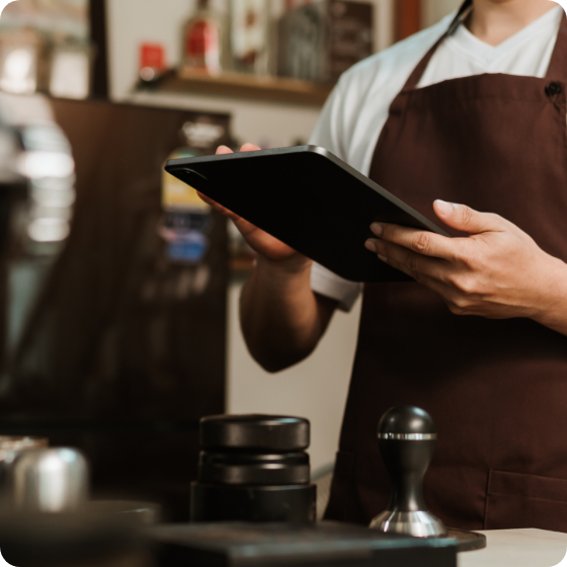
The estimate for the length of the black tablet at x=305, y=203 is 23.4 centimetres.
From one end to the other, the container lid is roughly 6.9 centimetres.
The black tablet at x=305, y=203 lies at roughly 100.7 centimetres from the camera.
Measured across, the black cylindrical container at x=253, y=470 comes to 7.0 centimetres.
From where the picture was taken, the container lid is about 77.2 centimetres away.
